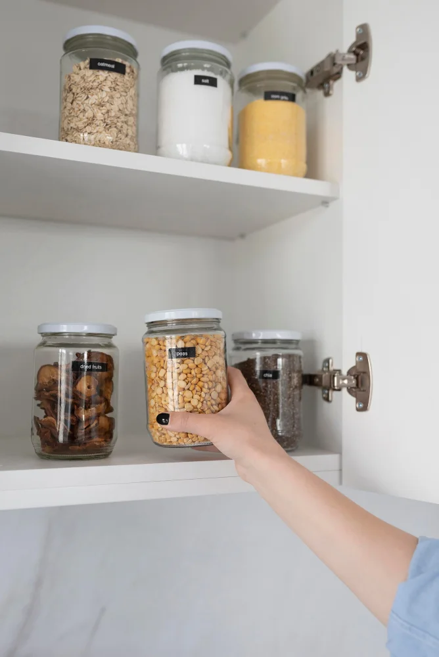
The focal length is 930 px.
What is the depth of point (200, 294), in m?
1.291
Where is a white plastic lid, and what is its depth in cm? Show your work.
Position in the image: (77, 328)
Edge pixels: (38, 327), (117, 329)
Apparent size = √((117 - 38)² + (329 - 327)²) = 79 px
Actual size ≈ 8.3 cm
Distance = focal length · actual size / apparent size = 930 · 8.3 / 79 = 97.7 cm
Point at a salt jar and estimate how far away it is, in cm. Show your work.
Position in the image: (195, 102)
Edge pixels: (194, 41), (196, 160)
Apparent size = √((196 - 194)² + (160 - 41)²) = 119 px
Actual size ≈ 13.3 cm
Distance = focal length · actual size / apparent size = 930 · 13.3 / 119 = 103.9 cm
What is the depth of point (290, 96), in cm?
108.1
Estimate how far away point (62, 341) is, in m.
0.988
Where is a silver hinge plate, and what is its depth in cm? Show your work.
Position in the image: (342, 60)
Edge pixels: (307, 88), (371, 40)
Apparent size = √((371 - 307)² + (88 - 40)²) = 80 px
Actual size ≈ 9.1 cm
Distance = focal length · actual size / apparent size = 930 · 9.1 / 80 = 105.8 cm
